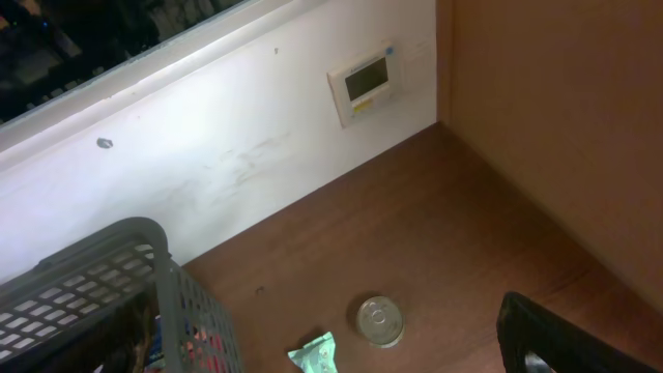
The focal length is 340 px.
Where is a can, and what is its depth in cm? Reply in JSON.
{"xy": [378, 318], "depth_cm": 53.6}
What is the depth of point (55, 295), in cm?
47.1
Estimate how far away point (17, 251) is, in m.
0.52
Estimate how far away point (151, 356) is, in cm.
53.1
